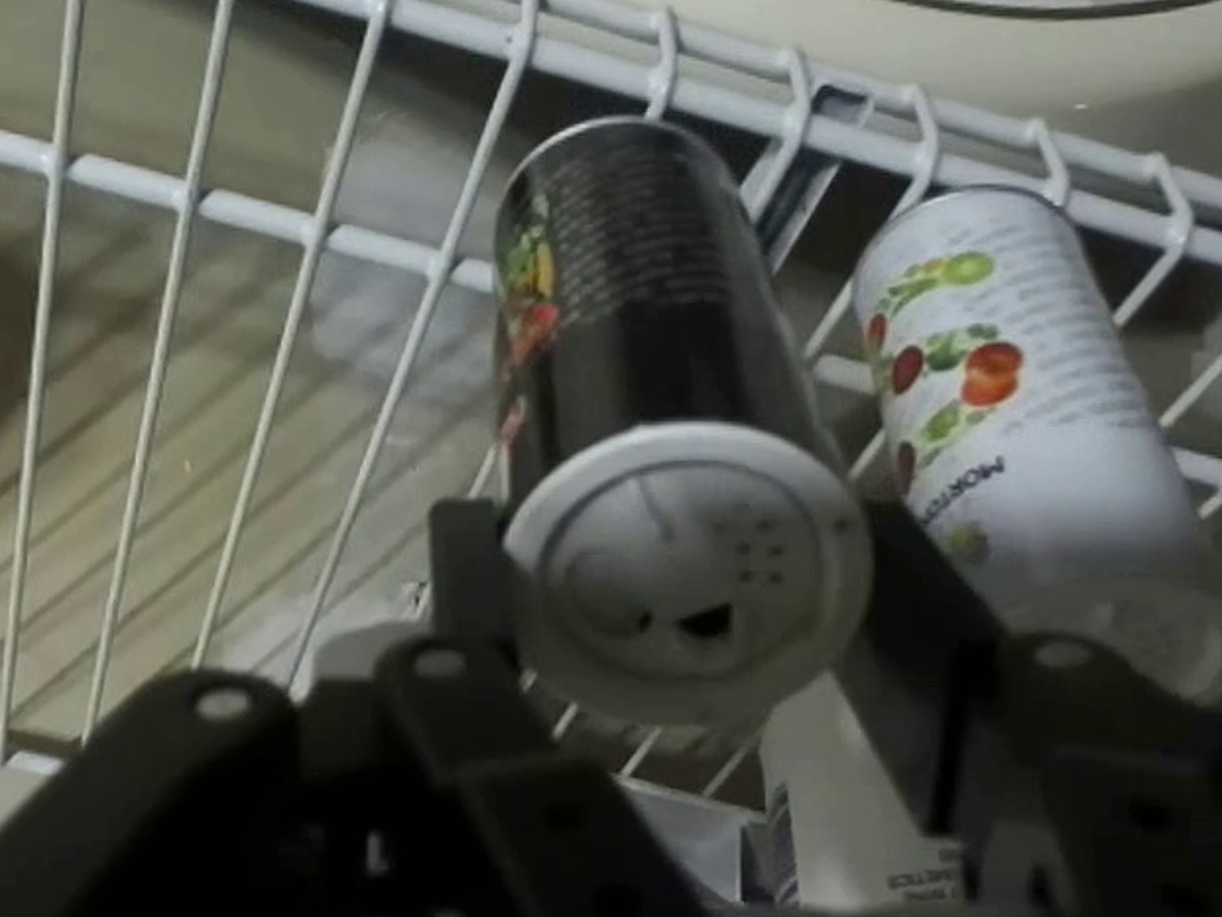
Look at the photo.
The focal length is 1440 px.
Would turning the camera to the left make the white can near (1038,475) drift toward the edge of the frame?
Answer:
Yes.
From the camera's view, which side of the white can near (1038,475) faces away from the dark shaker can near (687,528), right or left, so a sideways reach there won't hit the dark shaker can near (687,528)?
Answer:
Right.
